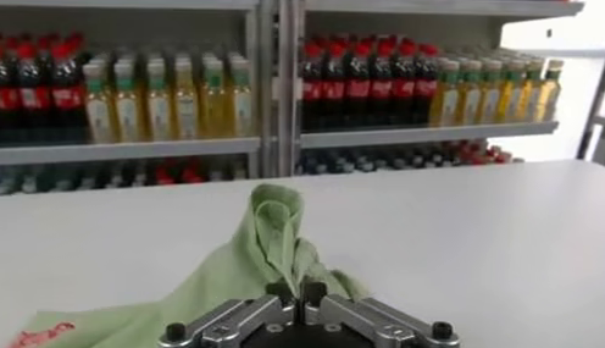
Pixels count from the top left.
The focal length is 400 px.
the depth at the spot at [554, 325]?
0.365 m
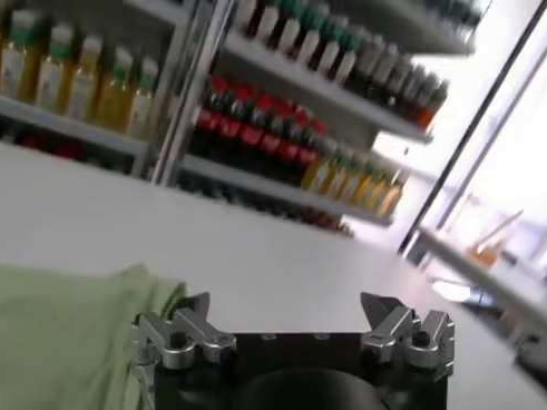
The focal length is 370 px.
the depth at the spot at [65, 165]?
0.521 m
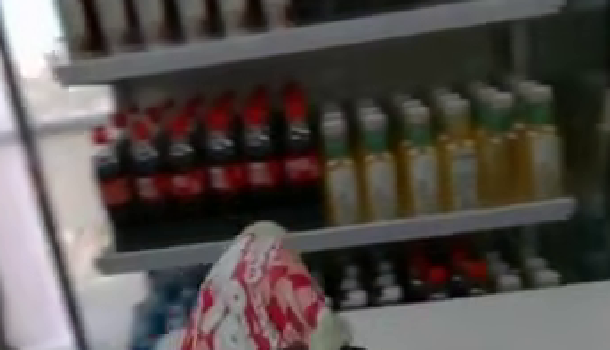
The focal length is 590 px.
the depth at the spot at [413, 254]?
1.213 m
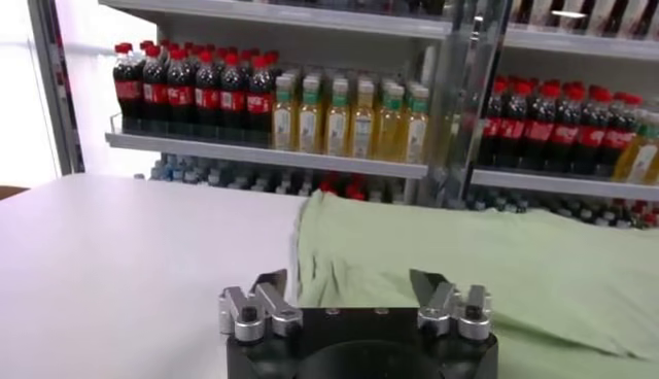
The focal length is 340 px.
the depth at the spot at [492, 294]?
0.314 m
